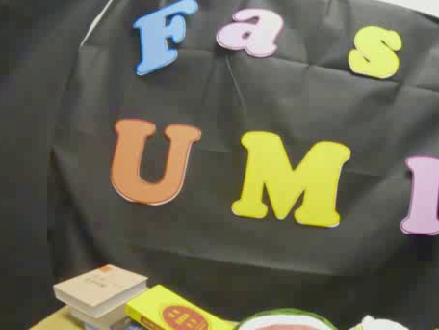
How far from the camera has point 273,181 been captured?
3.384 ft

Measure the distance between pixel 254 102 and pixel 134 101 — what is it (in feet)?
1.668

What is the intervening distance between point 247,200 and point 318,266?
0.345 metres

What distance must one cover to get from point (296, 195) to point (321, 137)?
243 millimetres

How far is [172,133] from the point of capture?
1158mm

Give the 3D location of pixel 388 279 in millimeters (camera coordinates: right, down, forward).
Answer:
(547, 452, 870)

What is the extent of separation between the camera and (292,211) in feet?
3.278

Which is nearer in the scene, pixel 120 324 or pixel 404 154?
pixel 120 324

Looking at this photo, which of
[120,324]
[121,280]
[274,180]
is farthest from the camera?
[274,180]

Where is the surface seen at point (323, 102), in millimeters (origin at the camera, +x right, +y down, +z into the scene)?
(351, -257, 1041)

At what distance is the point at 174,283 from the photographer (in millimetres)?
1039

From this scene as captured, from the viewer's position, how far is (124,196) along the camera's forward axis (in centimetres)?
115.1

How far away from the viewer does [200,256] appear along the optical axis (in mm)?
1034

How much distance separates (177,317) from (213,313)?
0.929ft

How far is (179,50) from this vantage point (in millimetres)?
1218

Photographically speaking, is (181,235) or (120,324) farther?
(181,235)

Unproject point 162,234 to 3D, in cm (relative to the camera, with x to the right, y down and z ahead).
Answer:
(-22.1, 26.4, 108.6)

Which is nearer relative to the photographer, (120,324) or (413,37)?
(120,324)

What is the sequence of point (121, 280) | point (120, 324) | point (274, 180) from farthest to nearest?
point (274, 180), point (121, 280), point (120, 324)

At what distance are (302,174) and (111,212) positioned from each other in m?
0.751

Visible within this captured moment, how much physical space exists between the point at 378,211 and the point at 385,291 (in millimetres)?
331

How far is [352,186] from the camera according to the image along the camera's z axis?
96.4cm

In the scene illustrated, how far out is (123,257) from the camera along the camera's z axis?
1104 mm
